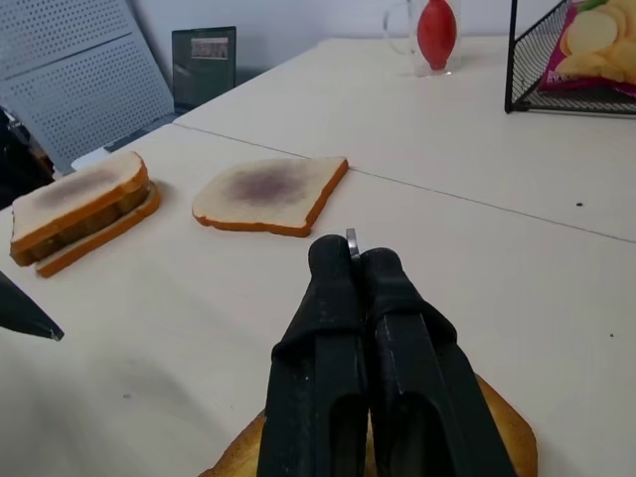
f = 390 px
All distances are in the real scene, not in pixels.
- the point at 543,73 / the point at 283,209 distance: 32.0 cm.
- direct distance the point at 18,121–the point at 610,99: 145.2 cm.
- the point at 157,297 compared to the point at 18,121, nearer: The point at 157,297.
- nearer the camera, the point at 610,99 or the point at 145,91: The point at 610,99.
